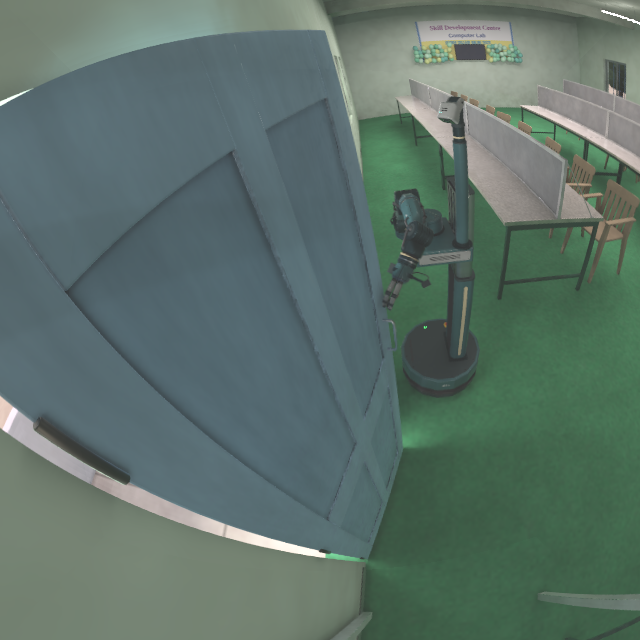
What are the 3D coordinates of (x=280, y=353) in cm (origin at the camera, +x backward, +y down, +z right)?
(-45.6, 4.8, -5.7)

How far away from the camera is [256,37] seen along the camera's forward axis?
0.294 metres

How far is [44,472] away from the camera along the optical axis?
6.06 inches

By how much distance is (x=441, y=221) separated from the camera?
130.8 cm

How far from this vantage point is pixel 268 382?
43.4 cm

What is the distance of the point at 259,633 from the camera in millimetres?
353

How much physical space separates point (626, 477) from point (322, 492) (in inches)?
79.63

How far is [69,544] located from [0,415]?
6948 mm

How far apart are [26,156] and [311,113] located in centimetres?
44.9

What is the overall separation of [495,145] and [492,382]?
2.399 metres

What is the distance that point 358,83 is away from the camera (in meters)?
7.565

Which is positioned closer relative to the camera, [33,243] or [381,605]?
[33,243]

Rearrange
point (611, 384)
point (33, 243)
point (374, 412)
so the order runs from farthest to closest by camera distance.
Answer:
point (611, 384) > point (374, 412) > point (33, 243)

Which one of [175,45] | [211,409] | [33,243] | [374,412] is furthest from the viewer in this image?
[374,412]

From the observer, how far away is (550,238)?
108.58 inches

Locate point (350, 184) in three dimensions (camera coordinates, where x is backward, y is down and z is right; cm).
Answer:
(-62.1, -28.1, 6.3)

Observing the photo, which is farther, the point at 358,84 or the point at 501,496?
the point at 358,84

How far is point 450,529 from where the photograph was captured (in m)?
1.394

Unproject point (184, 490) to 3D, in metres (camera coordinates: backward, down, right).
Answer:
(-0.283, 0.180, -0.143)

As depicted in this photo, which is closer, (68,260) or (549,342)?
(68,260)

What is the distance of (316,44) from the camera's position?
425mm

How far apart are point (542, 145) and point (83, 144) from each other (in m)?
2.623

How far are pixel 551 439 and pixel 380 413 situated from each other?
135.7 centimetres
